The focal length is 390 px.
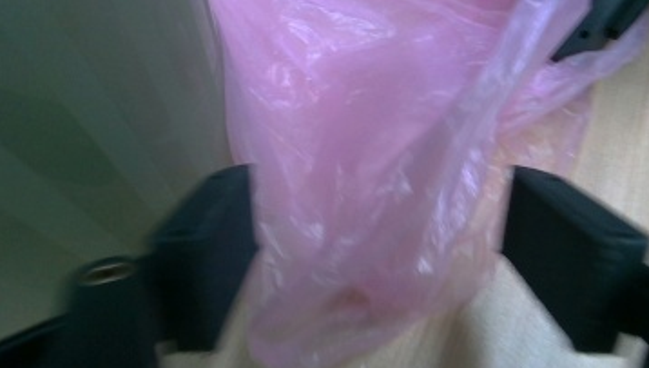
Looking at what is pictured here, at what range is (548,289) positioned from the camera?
77 millimetres

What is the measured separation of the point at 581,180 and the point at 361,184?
0.261 feet

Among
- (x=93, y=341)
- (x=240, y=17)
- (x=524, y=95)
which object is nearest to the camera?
(x=93, y=341)

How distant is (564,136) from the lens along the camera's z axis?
14.7 centimetres

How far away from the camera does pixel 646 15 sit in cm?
18.6

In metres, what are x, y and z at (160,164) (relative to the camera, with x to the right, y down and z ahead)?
(-0.065, -0.008, 0.162)

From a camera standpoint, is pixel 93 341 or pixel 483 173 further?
pixel 483 173

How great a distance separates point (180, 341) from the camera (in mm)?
73

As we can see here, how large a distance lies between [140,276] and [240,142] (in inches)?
4.15

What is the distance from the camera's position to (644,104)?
0.16 meters

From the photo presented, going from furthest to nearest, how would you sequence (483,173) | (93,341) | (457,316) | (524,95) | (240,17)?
(240,17) > (524,95) > (483,173) > (457,316) > (93,341)

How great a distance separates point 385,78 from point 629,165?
104mm

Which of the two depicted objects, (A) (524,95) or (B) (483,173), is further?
(A) (524,95)

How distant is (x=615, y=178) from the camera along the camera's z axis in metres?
0.14

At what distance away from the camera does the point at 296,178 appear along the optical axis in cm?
14.9

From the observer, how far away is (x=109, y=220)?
0.15m

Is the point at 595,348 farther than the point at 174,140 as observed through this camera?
No

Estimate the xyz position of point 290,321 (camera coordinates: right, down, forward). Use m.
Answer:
(-0.009, 0.037, 0.106)

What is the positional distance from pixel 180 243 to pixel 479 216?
0.295 ft

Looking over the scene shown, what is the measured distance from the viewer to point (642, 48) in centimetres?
17.4

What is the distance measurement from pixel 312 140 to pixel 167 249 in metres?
0.10

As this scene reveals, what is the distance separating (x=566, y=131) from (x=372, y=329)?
4.40 inches

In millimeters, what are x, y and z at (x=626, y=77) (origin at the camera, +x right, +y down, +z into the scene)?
(133, -47, 165)
